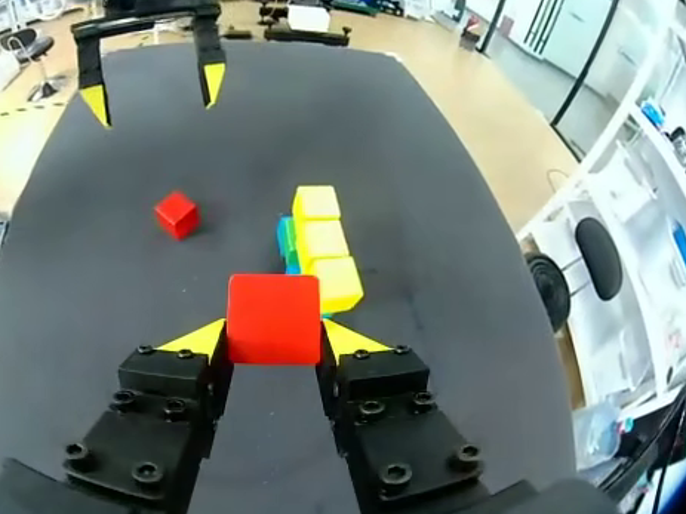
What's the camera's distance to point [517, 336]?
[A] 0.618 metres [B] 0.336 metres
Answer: B
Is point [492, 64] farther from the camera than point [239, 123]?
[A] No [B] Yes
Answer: B
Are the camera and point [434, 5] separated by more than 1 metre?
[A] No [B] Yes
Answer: B
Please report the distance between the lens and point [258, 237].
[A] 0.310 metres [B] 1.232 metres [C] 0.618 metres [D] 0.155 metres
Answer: A
